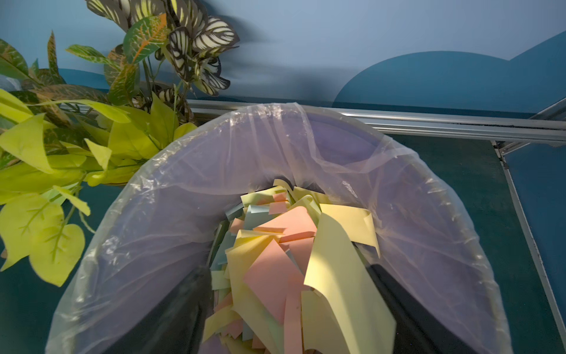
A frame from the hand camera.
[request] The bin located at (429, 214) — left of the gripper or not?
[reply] no
